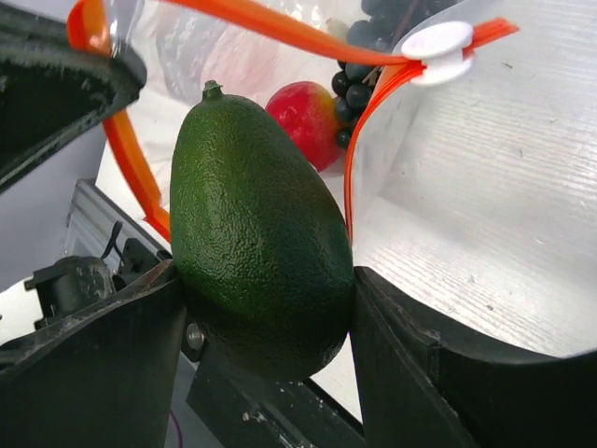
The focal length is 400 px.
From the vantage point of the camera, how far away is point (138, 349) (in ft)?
0.304

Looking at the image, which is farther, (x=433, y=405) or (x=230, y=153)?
(x=230, y=153)

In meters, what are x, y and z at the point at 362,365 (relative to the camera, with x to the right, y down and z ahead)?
(0.020, 0.044, 0.126)

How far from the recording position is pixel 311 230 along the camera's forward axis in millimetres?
116

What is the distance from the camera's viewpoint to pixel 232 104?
0.124 m

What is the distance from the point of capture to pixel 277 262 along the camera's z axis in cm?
11.1

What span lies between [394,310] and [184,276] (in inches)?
2.44

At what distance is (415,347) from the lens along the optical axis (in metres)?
0.082

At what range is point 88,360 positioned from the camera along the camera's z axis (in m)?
0.068

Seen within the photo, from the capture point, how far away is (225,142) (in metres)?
0.116

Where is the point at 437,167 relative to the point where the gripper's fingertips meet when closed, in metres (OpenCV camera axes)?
(0.116, -0.060, 0.163)

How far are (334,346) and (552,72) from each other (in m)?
0.252

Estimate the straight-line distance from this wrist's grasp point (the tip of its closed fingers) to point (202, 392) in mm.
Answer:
374

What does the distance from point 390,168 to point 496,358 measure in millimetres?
280

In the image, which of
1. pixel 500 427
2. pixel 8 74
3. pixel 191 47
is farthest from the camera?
pixel 191 47

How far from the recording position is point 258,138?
12.0 cm

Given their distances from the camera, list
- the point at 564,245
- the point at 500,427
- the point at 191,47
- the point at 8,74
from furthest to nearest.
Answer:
the point at 191,47 → the point at 564,245 → the point at 8,74 → the point at 500,427

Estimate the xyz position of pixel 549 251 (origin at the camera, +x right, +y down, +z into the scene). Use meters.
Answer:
(0.162, 0.018, 0.269)

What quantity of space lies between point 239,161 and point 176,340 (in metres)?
0.063

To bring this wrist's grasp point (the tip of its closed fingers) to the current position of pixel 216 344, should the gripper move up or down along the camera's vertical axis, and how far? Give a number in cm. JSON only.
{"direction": "down", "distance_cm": 2.0}

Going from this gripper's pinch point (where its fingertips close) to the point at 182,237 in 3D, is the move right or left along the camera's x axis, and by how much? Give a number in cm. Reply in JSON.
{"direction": "left", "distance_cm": 2.3}

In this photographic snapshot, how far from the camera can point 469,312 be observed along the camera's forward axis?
29.7 centimetres

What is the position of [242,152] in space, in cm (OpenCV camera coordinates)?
(-1.6, -2.1, 11.6)

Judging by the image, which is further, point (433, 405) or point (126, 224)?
point (126, 224)

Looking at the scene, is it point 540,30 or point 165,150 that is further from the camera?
point 165,150

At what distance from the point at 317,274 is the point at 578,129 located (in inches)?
9.31

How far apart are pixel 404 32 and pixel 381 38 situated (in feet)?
0.063
